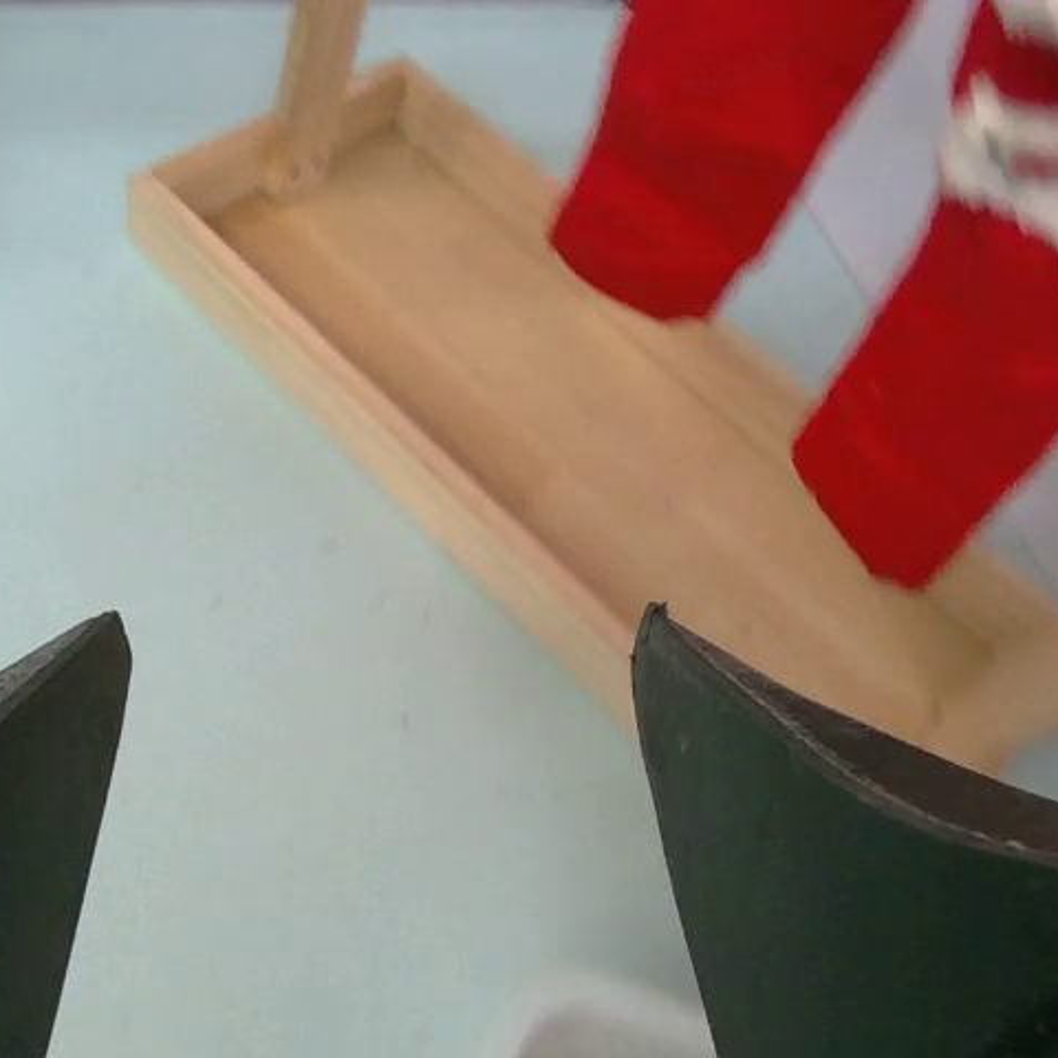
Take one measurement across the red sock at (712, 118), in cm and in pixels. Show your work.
Physical size ≈ 7.2 cm
Endpoints: (615, 59), (805, 176)
Size in the image = √((805 - 615)² + (176 - 59)²) = 223 px
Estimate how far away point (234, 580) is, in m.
0.51
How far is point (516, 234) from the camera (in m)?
0.66
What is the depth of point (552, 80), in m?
0.77
